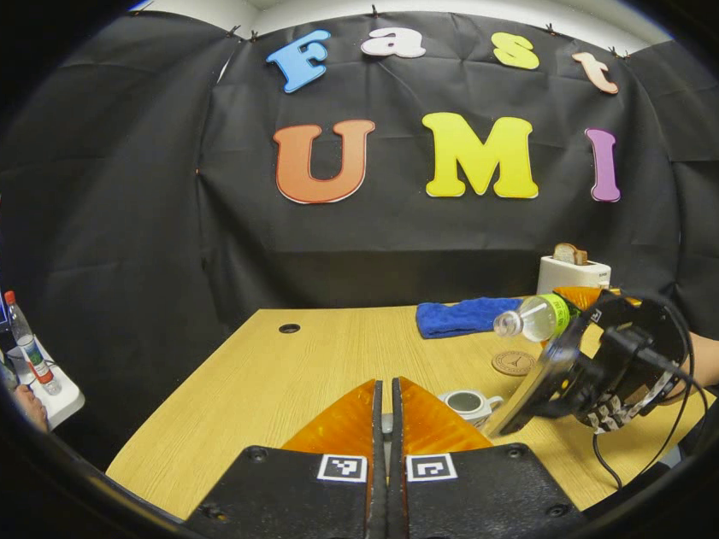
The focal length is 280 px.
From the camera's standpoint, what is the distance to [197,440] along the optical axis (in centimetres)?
24.2

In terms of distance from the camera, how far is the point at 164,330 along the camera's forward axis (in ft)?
2.08

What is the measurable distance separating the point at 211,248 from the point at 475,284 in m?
0.82

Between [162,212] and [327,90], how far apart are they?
2.195 ft

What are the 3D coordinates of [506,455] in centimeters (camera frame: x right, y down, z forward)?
(4.4, 6.6, 5.6)

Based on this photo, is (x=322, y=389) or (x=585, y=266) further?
(x=585, y=266)

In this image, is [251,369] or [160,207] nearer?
[251,369]

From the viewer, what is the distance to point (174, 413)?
287 mm

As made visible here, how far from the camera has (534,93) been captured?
57.7cm

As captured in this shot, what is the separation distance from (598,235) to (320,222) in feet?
2.91

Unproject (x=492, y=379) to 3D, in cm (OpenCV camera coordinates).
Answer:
(21.2, 20.6, 37.5)

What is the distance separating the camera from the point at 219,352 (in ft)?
1.66

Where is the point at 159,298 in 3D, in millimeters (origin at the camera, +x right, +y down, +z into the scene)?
(-577, 92, 627)

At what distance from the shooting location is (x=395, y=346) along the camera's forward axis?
1.752 feet

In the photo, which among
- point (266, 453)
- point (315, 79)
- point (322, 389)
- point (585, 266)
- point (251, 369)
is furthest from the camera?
point (315, 79)

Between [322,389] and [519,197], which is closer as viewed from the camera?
[322,389]

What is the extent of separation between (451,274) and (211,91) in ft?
3.71

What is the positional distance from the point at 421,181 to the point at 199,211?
695 millimetres

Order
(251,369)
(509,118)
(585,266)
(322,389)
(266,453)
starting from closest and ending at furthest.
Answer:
(266,453), (322,389), (251,369), (585,266), (509,118)

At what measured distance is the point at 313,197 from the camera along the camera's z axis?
75.5cm

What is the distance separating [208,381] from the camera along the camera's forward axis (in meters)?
0.40

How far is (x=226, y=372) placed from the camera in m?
0.43

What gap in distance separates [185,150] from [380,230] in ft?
2.31
